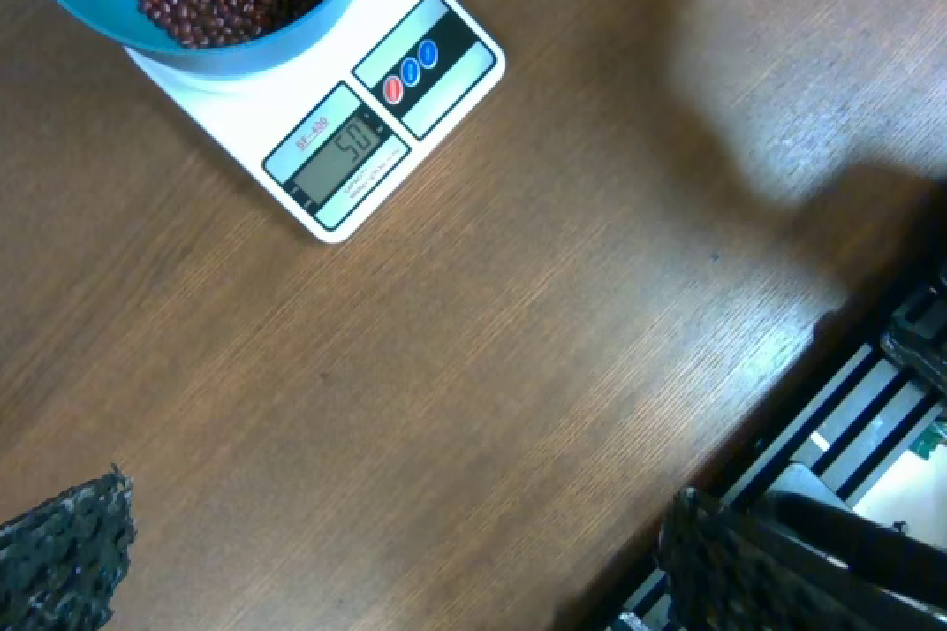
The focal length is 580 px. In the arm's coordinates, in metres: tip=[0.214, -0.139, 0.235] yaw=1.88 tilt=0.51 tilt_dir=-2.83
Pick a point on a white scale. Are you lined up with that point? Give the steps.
White scale: pixel (333, 121)
Where the gripper would land: (405, 392)
Offset right in the picture ≈ -0.042 m
Offset up in the picture ≈ 0.154 m
Picture right, in the arm's axes = (cos(yaw), sin(yaw)) = (cos(1.88), sin(1.88)) = (-0.304, 0.953)
Picture up, in the arm's axes = (-sin(yaw), cos(yaw)) = (-0.953, -0.304)
Move = offset right * picture right + offset up * picture up = -0.042 * (-0.304, 0.953) + 0.154 * (-0.953, -0.304) = (-0.134, -0.087) m
Goal = tip + move = (0.214, -0.139) + (-0.134, -0.087) = (0.080, -0.226) m
Length of the move = sqrt((-0.134)^2 + (-0.087)^2) = 0.160 m
Lined up (within 0.02 m)? 0.160 >= 0.02, so no
